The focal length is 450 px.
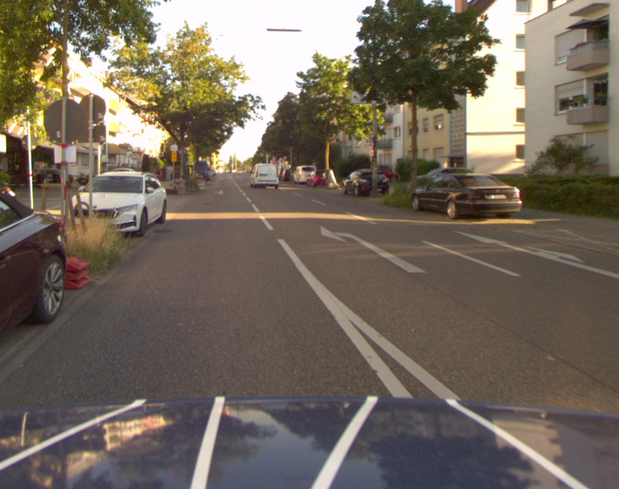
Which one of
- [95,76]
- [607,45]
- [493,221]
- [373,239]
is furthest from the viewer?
[95,76]

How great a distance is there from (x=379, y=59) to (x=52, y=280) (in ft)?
58.1

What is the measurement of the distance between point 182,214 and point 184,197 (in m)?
9.07

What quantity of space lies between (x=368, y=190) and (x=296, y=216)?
10714 millimetres

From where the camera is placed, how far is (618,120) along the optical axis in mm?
24058

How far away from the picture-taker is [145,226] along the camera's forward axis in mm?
9975

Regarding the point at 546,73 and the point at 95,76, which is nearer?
the point at 546,73

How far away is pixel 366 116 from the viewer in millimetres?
36095

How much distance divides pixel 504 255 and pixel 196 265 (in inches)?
233

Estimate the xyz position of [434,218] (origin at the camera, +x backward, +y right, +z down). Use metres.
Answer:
(-16.23, 3.91, -0.94)

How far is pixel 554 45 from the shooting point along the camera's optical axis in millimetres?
27330

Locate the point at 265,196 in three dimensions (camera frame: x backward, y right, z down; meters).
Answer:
(-24.13, -2.60, -2.57)

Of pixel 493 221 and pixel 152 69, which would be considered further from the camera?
pixel 152 69

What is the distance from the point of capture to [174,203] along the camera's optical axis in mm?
19495

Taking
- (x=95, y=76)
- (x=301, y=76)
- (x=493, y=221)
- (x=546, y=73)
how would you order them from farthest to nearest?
(x=95, y=76)
(x=301, y=76)
(x=546, y=73)
(x=493, y=221)

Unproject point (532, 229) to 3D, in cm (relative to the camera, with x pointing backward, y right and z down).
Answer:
(-1369, 575, -51)

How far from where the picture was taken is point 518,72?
35642 millimetres

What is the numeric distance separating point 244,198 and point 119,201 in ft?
45.1

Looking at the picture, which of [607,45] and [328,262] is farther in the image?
[607,45]

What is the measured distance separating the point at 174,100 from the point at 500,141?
2425 cm

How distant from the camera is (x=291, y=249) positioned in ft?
30.1

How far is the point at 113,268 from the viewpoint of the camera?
6.95 meters

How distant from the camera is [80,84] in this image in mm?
35697
